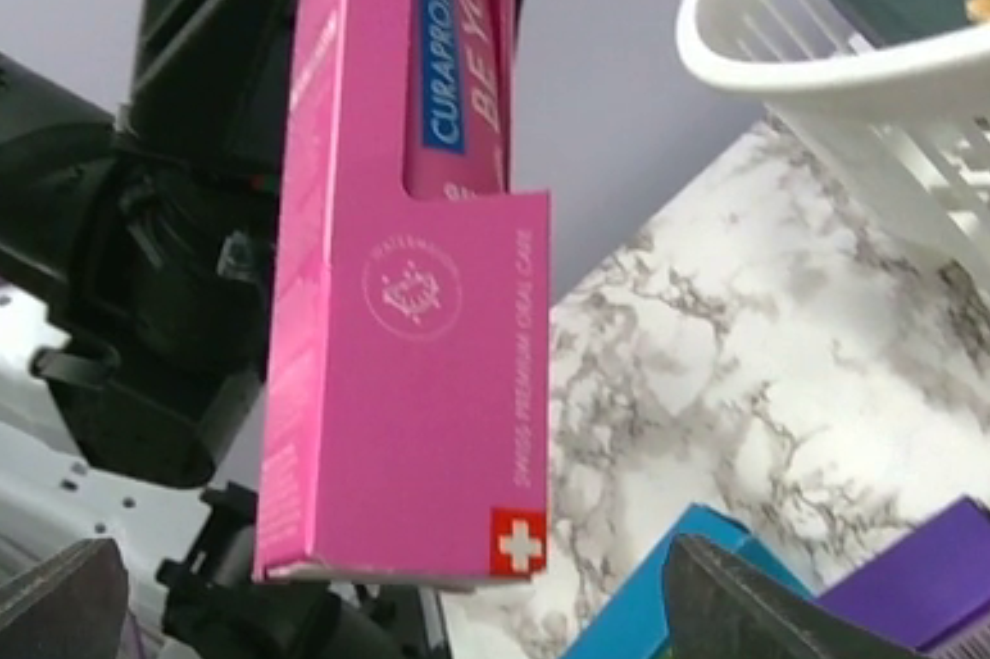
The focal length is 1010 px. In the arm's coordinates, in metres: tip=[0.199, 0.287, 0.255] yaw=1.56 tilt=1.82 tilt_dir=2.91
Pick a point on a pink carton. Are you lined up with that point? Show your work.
Pink carton: at (409, 342)
Spot straight below the gripper: (389, 559)
Offset right in the picture ≈ 0.022 m
Offset up in the picture ≈ 0.012 m
Picture right, in the arm's axes = (cos(yaw), sin(yaw)) = (cos(1.56), sin(1.56)) = (0.011, 1.000)
Picture up, in the arm's axes = (-sin(yaw), cos(yaw)) = (-1.000, 0.011)
Move = offset right · picture right + offset up · picture up = 0.022 · (0.011, 1.000) + 0.012 · (-1.000, 0.011) = (-0.012, 0.022) m
New position = tip + move = (0.199, 0.287) + (-0.012, 0.022) = (0.187, 0.309) m
Distance to move = √((-0.012)² + 0.022²) = 0.025 m
Lined up (within 0.02 m)? 0.025 ≥ 0.02, so no
